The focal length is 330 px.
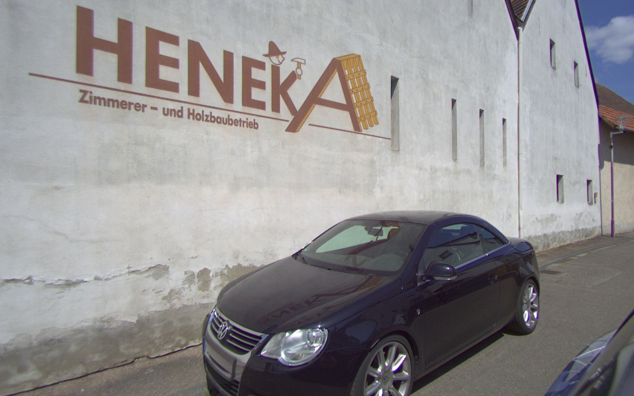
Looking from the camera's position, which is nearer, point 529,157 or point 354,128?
point 354,128

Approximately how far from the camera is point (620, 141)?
51.8 ft

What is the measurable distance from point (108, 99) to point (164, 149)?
2.09 ft

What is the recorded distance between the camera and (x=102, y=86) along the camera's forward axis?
9.94ft

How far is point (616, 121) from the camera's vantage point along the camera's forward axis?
14.4m

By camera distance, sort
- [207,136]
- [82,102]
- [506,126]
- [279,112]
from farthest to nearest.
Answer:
[506,126], [279,112], [207,136], [82,102]

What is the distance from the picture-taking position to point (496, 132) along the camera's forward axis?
26.6 ft

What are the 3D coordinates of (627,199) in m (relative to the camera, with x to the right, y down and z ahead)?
(14.69, 0.05, 15.99)

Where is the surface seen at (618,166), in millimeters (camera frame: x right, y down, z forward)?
(13938, -1404, 15592)

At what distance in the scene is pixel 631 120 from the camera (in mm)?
15808

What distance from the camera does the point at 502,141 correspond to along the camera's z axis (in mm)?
8355

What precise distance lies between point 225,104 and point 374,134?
251cm

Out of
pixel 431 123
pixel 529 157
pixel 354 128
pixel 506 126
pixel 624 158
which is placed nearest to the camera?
pixel 354 128

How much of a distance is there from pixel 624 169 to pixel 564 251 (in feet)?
32.5

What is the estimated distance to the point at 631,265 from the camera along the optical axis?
25.5 feet

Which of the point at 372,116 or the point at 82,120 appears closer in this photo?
the point at 82,120

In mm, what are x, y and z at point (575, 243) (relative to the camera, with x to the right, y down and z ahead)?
(8800, 1482, 11501)

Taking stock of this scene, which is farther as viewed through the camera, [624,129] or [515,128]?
[624,129]

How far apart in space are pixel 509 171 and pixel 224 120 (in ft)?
25.0

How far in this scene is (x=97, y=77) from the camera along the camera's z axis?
3048mm

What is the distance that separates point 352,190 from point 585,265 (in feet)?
21.7

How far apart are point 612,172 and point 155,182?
759 inches

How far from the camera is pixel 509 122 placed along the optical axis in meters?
8.63
